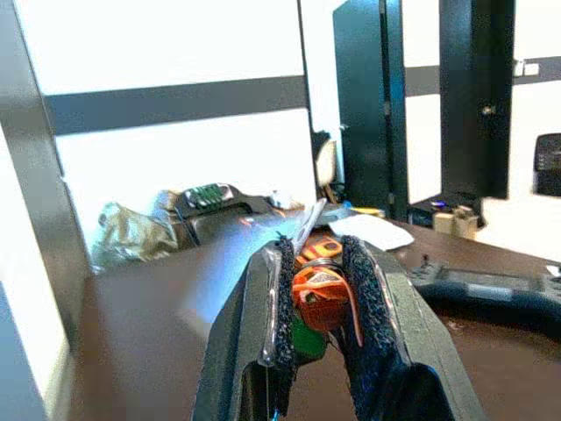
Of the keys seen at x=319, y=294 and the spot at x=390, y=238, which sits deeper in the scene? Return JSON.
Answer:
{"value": "spot at x=390, y=238"}
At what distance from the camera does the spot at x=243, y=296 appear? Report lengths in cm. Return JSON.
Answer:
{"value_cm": 8}
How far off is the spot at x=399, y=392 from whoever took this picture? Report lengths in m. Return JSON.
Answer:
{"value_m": 0.07}
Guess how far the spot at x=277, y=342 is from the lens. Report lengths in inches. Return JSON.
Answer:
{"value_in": 3}
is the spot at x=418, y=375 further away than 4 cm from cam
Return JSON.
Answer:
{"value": true}
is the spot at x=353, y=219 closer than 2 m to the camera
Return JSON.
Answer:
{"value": true}
